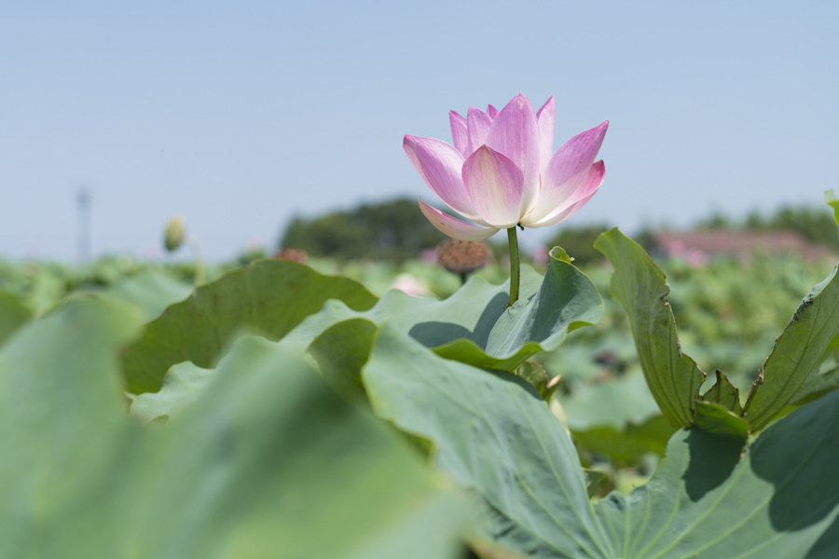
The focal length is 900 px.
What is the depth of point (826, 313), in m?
0.792
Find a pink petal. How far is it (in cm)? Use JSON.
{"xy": [519, 144], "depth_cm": 86.0}
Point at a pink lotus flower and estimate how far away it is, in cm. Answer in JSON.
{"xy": [507, 170], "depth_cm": 83.8}
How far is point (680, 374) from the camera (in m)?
0.832
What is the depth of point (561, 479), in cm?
70.6
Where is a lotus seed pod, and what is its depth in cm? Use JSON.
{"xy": [463, 255], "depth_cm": 154.1}
